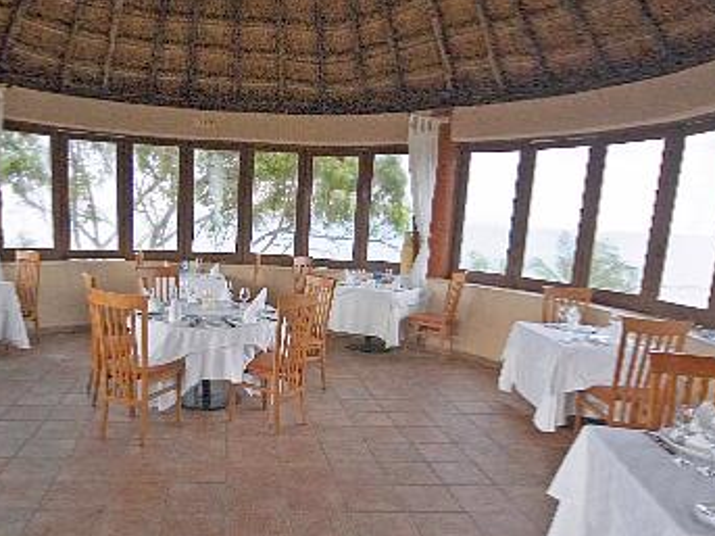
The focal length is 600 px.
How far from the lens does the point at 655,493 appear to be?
1974 millimetres

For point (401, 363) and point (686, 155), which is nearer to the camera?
point (686, 155)

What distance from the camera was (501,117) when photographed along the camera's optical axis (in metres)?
7.04

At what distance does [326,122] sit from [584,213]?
11.1ft

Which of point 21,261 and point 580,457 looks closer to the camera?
point 580,457

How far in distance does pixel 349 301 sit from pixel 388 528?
3.80m

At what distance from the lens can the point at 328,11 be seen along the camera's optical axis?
23.2ft

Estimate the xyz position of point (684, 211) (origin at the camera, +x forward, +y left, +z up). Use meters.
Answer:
(5.52, -2.69, 0.44)

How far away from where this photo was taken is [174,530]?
9.09 feet

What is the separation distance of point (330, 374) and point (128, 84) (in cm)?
450

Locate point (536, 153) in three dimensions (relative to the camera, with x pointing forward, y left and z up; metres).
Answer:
(6.89, -1.86, 1.19)

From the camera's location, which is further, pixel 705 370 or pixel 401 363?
pixel 401 363

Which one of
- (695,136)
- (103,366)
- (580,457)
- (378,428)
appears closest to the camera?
(580,457)

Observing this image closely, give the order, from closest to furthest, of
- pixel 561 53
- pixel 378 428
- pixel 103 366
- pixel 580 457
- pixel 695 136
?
pixel 580 457 → pixel 103 366 → pixel 378 428 → pixel 695 136 → pixel 561 53

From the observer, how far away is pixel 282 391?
4.34 m

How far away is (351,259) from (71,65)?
13.8 ft

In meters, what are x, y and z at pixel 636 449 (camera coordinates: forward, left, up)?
(2.33, -1.02, -0.69)

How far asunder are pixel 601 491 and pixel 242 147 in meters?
6.69

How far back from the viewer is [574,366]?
4356 mm

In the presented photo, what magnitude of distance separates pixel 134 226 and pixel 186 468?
196 inches

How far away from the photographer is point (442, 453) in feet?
13.5

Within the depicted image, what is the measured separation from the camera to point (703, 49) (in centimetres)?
543

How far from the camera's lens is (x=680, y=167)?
5623 mm
